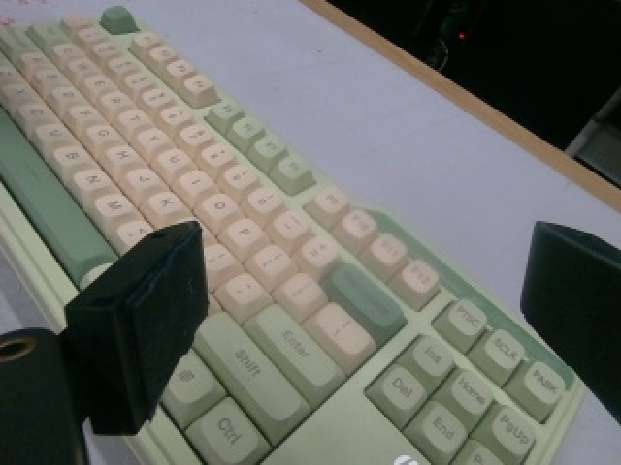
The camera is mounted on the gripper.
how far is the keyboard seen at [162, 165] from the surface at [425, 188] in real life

184 mm

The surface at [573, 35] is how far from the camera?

1414 mm

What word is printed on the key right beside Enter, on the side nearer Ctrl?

Shift

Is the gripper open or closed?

The gripper is open, with a wide gap between its dark fingers.

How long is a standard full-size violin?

About 60 cm

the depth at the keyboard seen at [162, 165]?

209 mm

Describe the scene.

A keyboard with green and cream-pink keys lies at an angle on a pale table with a wooden edge. Dark gripper fingers reach in from the left and right sides. Beyond the table, the background is mostly dark, with a small red light.

